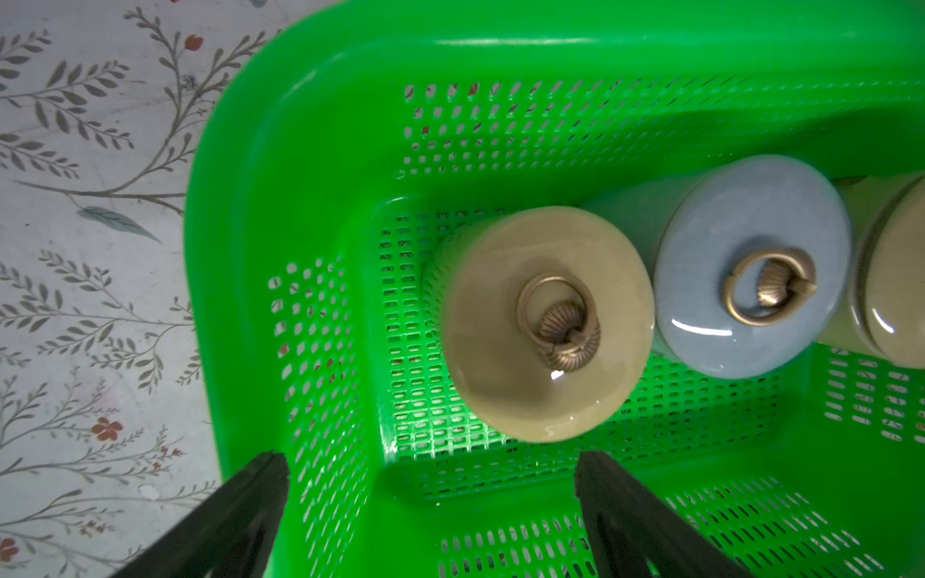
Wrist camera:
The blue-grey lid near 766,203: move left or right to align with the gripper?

left

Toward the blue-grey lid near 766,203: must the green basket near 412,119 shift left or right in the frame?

right

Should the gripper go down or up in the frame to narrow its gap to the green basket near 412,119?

up

